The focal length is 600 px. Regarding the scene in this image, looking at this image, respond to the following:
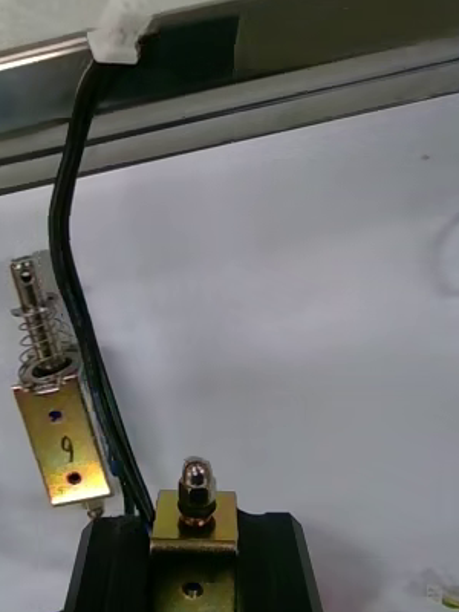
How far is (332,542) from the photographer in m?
0.160

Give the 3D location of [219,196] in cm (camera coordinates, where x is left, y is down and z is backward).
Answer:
(0.2, -2.2, -12.1)

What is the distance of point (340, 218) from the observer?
0.126m

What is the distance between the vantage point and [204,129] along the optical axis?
0.115 meters

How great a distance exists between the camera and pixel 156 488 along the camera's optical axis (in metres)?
0.147

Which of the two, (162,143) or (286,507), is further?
(286,507)

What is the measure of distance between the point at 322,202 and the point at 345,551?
0.303 ft

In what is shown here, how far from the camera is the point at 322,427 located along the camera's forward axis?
145 millimetres

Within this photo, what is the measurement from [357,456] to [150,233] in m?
0.074

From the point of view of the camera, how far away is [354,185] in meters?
0.123

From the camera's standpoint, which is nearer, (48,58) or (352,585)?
(48,58)

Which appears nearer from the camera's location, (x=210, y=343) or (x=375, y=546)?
(x=210, y=343)

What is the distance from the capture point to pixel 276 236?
126 mm

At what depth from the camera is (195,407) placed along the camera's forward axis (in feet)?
0.457

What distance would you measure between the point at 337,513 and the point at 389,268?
0.213 feet

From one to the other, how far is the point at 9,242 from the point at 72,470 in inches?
1.89

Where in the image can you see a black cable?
(61, 222)

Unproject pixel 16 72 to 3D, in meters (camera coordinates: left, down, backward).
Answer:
(0.030, -0.033, -0.081)
